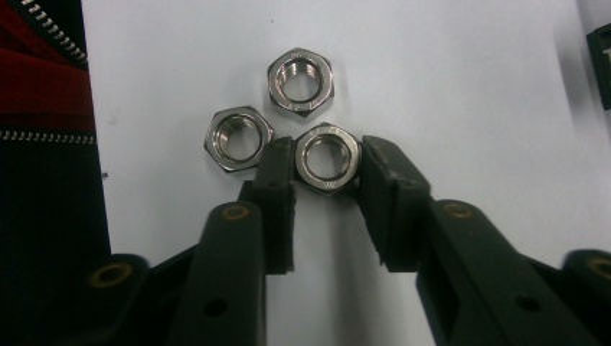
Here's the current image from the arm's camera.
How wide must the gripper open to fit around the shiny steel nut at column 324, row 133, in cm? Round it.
2 cm.
